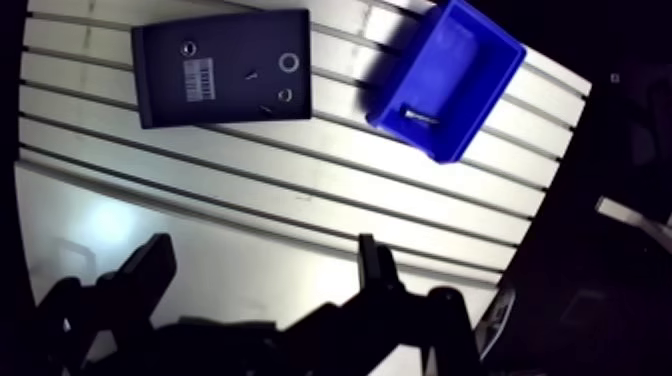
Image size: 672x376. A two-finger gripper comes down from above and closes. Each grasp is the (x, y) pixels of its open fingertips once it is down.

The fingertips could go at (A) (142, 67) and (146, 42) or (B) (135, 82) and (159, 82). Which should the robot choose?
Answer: B

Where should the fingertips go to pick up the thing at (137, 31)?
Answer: [[127, 63], [163, 69]]

